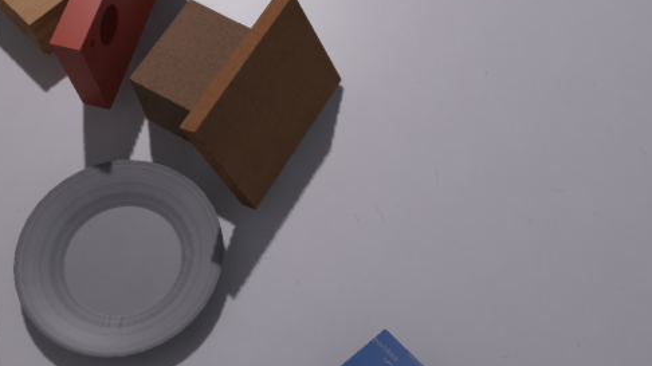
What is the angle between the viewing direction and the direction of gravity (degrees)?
Roughly 24°
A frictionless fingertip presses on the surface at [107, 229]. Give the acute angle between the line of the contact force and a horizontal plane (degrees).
Roughly 90°
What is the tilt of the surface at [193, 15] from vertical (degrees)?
Roughly 90°
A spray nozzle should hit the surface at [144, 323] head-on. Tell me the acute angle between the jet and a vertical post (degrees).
Roughly 23°
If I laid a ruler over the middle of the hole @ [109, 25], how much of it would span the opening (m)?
Roughly 0.04 metres
